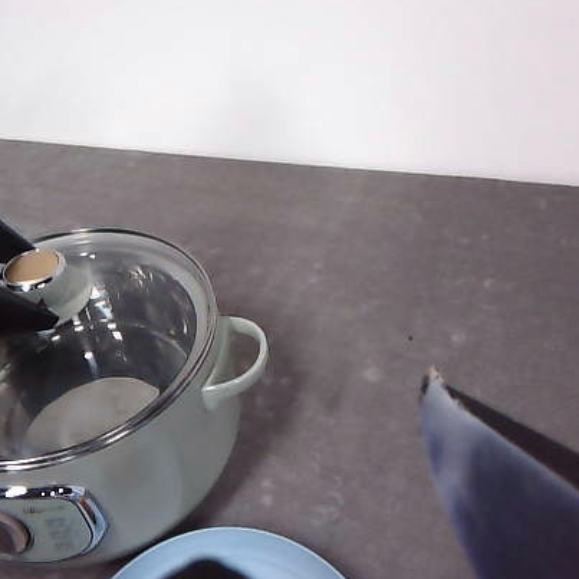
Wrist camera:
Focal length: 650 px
Is the lid at (114, 342) less than 1000 millimetres away from the gripper tips or not? (yes/no)
Yes.
Would the steamer at (155, 466) remain out ahead of the end effector after it moves 94 millimetres forward? (yes/no)
Yes.
How far is the plate at (299, 572) in front of your fingers, counting only the direction they point? Give it in mm. Roughly is fine.
Roughly 212 millimetres.
Looking at the image, is the plate at (299, 572) situated on the gripper's left or right?
Right.
What horizontal-and-vertical displacement aligns the gripper with the steamer at (155, 466)? Give it in mm. Roughly is fine.
25 millimetres to the left; 196 millimetres down.
